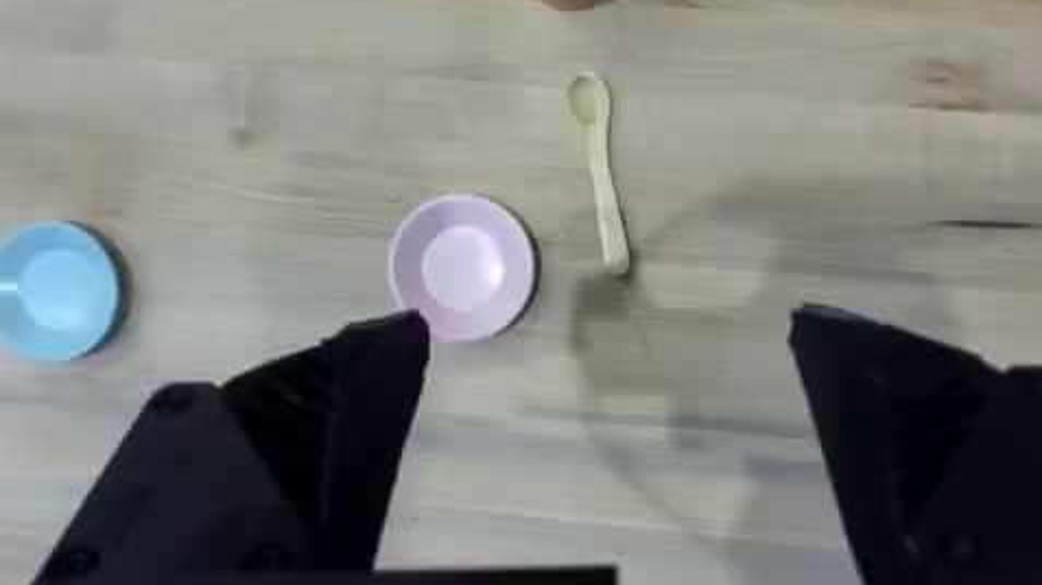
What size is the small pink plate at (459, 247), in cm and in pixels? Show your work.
True span ~ 7.8 cm
Edge pixels: (389, 267), (534, 267)
Span in pixels = 534 - 389 = 145 px
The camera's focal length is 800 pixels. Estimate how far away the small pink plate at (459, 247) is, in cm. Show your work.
Depth = focal length * true span / span in pixels = 800 * 7.8 / 145 = 43.0 cm
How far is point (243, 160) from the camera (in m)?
0.45
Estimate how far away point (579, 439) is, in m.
0.44
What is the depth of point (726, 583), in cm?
43.6
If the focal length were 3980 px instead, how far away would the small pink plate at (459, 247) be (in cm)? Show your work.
Depth = focal length * true span / span in pixels = 3980 * 7.8 / 145 = 214.1 cm
